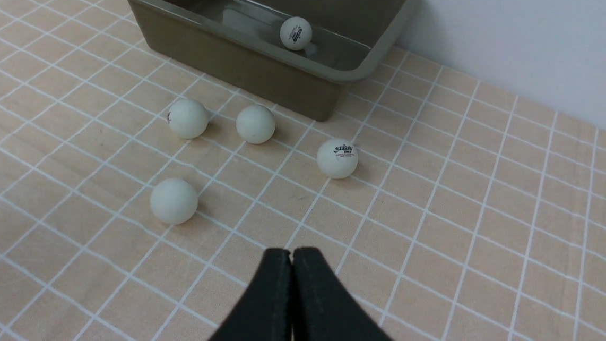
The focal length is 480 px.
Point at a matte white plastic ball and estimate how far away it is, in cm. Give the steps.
Location: (173, 195)
Endpoints: (157, 185), (190, 218)
Span in the image = sqrt((190 - 157)^2 + (218 - 185)^2) = 47 px
True span ≈ 3.9 cm
Depth = focal length * true span / span in the image = 480 * 3.9 / 47 = 39.8 cm
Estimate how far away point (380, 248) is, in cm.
42.8
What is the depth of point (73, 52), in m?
0.563
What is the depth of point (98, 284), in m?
0.380
